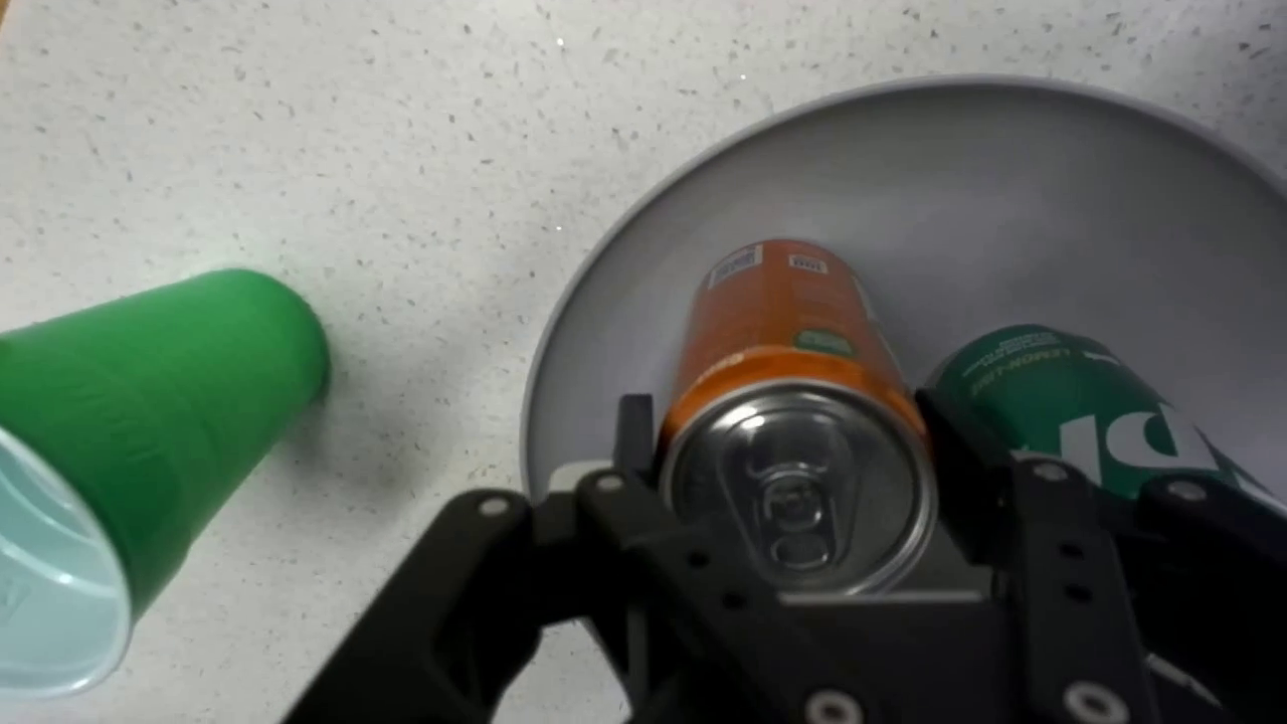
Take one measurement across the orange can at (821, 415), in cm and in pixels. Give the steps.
Actual size: about 4.9 cm
Endpoints: (666, 415), (919, 415)
Size in pixels = 919 - 666 = 253 px
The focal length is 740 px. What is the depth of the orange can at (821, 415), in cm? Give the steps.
Distance from the camera = focal length * actual size / size in pixels = 740 * 4.9 / 253 = 14.3 cm
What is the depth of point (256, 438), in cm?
22.2
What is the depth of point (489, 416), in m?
0.27
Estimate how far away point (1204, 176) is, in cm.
20.1
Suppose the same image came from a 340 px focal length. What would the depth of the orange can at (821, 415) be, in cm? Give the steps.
Distance from the camera = focal length * actual size / size in pixels = 340 * 4.9 / 253 = 6.6 cm
